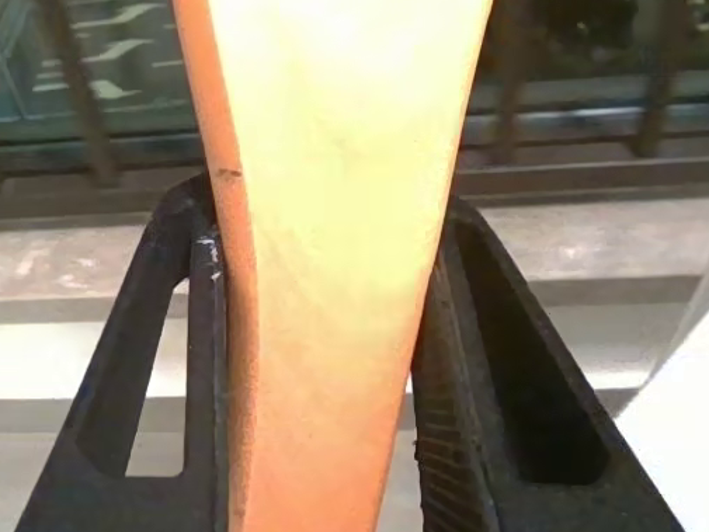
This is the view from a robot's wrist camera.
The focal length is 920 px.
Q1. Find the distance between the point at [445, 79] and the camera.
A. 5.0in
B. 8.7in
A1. A. 5.0in

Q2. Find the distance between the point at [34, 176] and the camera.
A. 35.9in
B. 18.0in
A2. A. 35.9in

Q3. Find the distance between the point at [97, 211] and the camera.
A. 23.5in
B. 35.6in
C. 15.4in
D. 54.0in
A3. B. 35.6in

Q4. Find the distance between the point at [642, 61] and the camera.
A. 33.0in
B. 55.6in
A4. A. 33.0in

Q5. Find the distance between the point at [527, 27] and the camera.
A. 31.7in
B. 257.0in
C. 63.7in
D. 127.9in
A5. A. 31.7in

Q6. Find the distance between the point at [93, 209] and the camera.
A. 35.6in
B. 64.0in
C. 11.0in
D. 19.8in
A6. A. 35.6in

